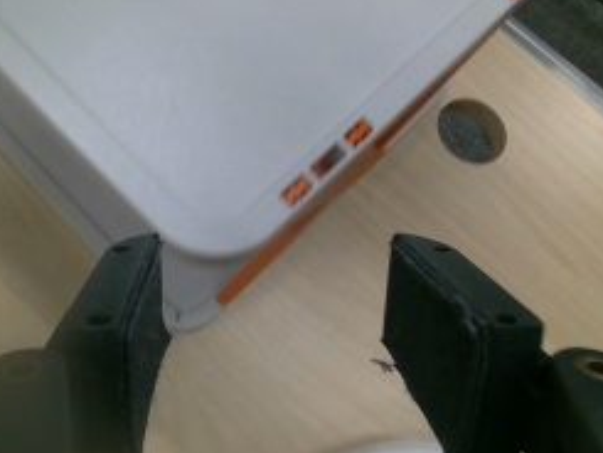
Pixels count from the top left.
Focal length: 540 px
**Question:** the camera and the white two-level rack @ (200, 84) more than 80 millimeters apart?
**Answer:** Yes.

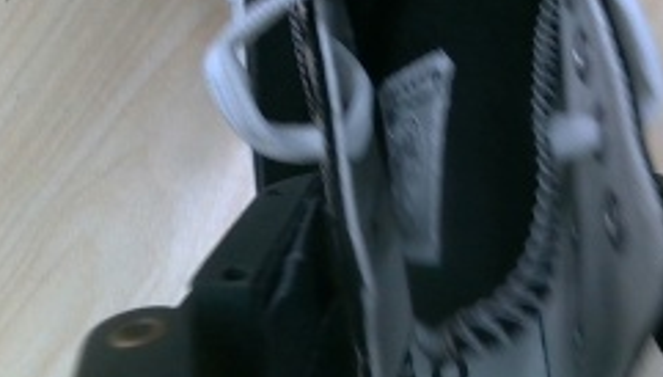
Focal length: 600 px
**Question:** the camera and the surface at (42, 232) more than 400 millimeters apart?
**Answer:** No.

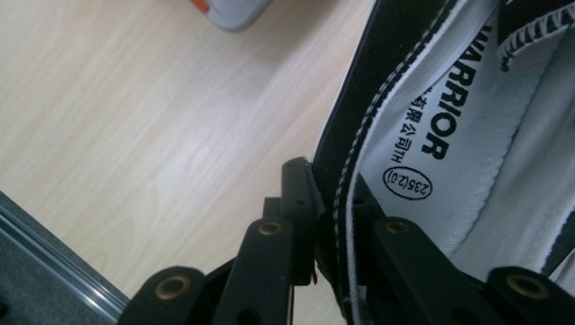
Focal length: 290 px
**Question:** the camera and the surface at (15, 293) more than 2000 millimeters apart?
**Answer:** No.

